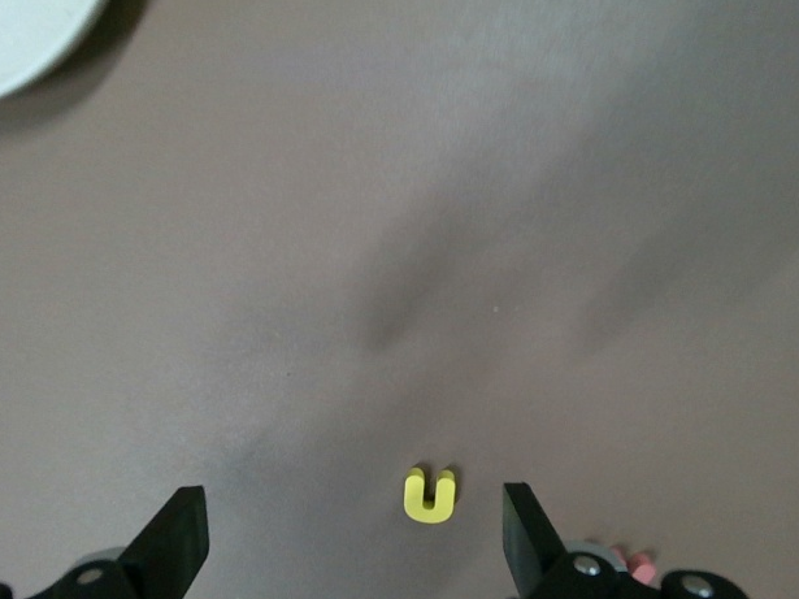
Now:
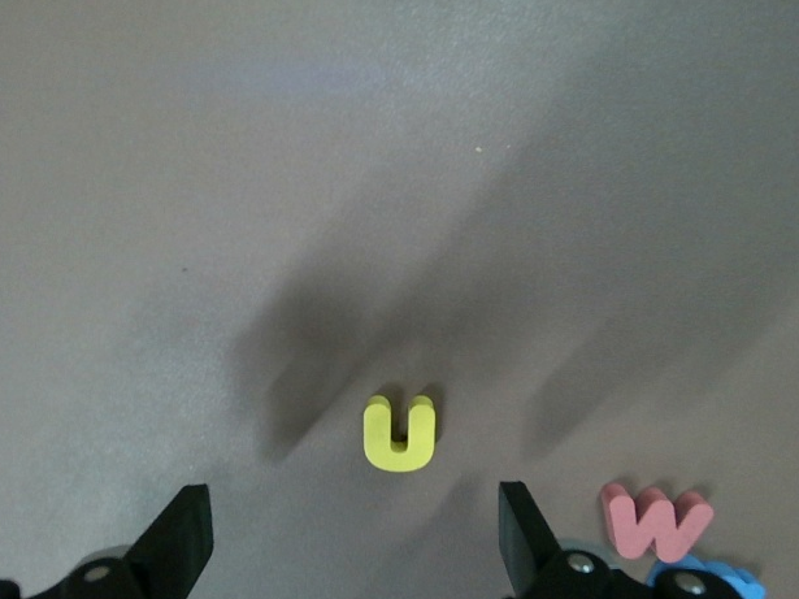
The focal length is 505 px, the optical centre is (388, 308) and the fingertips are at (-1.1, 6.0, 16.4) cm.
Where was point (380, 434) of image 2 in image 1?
[415, 496]
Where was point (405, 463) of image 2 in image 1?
[433, 516]
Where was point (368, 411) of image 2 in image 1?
[408, 479]
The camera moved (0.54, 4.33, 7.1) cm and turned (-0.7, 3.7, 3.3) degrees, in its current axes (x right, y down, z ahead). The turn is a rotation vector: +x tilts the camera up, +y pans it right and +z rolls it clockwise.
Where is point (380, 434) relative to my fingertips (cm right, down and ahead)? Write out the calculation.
Same point in image 1: (415, 496)
Lens distortion: small
Without the rotation = (415, 496) rotated by (0.7, -3.7, -3.3) degrees = (393, 488)
Shift in y = 488 - 434 = 54 px
Pixels from centre = 488 - 308 = 180 px
Depth = (focal length * move down - pixels from centre * move ahead) / shift = (505 * 4.33 - 180 * 7.1) / 54 = (2186.65 - 1278) / 54 = 908.65 / 54 = 16.8 cm
Right of the camera = (x - centre x) * depth / focal length = (380 - 388) * 16.8 / 505 = -0.3 cm
Down from the camera = (y - centre y) * depth / focal length = (434 - 308) * 16.8 / 505 = 4.2 cm
Offset = (right, down, depth) - fingertips = (-0.3, 4.2, 16.8) - (-1.1, 6.0, 16.4) = (0.8, -1.8, 0.4) cm
Between the fingers? maybe
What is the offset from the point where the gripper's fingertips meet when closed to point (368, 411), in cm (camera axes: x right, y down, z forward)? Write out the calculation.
Same point in image 1: (408, 479)
Lens distortion: small
Without the rotation = (408, 479) rotated by (0.7, -3.7, -3.3) degrees = (385, 471)
Shift in y = 471 - 411 = 60 px
Pixels from centre = 471 - 308 = 163 px
Depth = (focal length * move down - pixels from centre * move ahead) / shift = (505 * 4.33 - 163 * 7.1) / 60 = (2186.65 - 1157.3) / 60 = 1029.35 / 60 = 17.2 cm
Right of the camera = (x - centre x) * depth / focal length = (368 - 388) * 17.2 / 505 = -0.7 cm
Down from the camera = (y - centre y) * depth / focal length = (411 - 308) * 17.2 / 505 = 3.5 cm
Offset = (right, down, depth) - fingertips = (-0.7, 3.5, 17.2) - (-1.1, 6.0, 16.4) = (0.4, -2.5, 0.8) cm
Between the fingers? no
